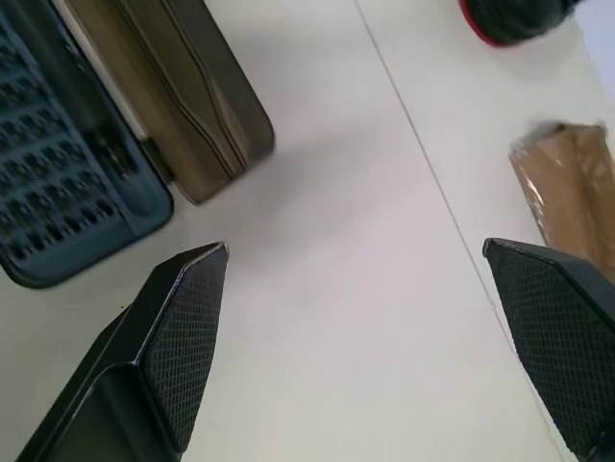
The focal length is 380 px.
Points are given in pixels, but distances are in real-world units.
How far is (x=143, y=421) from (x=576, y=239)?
47.0 cm

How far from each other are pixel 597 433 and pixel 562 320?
0.74 inches

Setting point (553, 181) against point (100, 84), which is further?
point (553, 181)

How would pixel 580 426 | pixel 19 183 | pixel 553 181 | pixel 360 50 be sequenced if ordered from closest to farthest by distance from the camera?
pixel 580 426, pixel 19 183, pixel 360 50, pixel 553 181

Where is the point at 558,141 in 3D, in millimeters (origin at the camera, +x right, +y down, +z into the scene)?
(262, -92, 384)

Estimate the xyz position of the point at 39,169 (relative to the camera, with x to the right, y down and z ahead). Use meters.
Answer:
(-0.125, -0.029, 0.177)

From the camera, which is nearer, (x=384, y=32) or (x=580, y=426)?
(x=580, y=426)

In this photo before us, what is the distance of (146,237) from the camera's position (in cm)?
20.1

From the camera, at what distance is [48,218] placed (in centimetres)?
17.6

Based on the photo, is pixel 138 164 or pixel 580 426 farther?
pixel 138 164

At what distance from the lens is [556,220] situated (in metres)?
0.402

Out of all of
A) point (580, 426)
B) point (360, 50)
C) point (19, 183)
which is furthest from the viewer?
point (360, 50)

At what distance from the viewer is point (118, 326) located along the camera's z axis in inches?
2.49

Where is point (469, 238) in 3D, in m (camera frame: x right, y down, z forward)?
(0.155, 0.007, 0.352)

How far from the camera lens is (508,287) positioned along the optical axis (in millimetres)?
90

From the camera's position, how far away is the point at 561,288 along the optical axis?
0.227ft

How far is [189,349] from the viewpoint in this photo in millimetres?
72

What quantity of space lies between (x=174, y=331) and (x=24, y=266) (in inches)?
5.83

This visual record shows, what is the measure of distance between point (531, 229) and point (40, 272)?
0.444 metres

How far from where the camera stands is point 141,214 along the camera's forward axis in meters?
0.197

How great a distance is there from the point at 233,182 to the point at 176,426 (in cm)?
18.1

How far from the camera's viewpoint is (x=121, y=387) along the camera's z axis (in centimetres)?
5.7
